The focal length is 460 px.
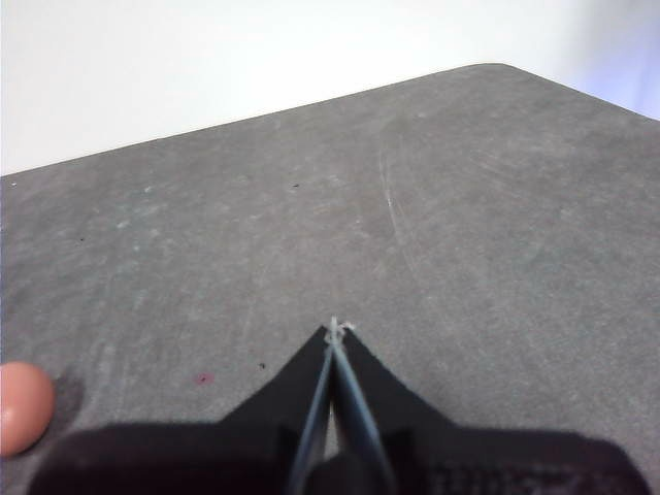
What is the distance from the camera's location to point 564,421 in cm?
22.7

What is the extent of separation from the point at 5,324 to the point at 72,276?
6.4 cm

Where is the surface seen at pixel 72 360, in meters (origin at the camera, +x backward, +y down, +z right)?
(-0.322, 0.079, -0.183)

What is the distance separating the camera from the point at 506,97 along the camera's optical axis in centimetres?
62.2

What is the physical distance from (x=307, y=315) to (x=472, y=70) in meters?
0.59

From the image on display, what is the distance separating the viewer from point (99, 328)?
346 millimetres

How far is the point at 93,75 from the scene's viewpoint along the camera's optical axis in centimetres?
64.3

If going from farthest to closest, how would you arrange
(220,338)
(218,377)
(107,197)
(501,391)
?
(107,197), (220,338), (218,377), (501,391)

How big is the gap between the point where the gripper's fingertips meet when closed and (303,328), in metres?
0.19

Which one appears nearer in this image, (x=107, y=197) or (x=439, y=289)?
(x=439, y=289)

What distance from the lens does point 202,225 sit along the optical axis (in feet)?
1.50

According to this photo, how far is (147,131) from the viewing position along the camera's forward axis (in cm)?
70.1

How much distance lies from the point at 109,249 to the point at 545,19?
0.72 m

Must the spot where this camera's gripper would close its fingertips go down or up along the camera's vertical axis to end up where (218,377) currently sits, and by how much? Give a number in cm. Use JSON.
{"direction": "down", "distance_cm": 5.1}

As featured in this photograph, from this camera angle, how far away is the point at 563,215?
37.3 centimetres

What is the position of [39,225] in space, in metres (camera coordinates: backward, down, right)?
(-0.518, -0.023, -0.331)

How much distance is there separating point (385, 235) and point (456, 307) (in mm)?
105

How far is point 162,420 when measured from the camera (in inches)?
10.51

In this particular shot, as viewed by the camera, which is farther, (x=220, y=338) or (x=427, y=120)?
(x=427, y=120)

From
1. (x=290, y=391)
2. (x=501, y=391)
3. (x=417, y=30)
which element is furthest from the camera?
(x=417, y=30)

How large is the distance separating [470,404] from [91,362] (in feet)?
0.81

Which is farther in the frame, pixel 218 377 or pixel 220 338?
pixel 220 338

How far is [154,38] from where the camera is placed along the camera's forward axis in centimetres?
63.5

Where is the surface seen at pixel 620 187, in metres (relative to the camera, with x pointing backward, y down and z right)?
(-0.393, -0.050, 0.237)

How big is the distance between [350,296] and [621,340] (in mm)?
166

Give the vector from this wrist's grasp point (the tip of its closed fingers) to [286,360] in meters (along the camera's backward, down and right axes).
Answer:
(-0.166, 0.042, -0.033)

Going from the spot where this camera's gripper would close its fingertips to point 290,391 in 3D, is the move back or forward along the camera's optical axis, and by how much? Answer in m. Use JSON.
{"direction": "back", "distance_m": 0.032}
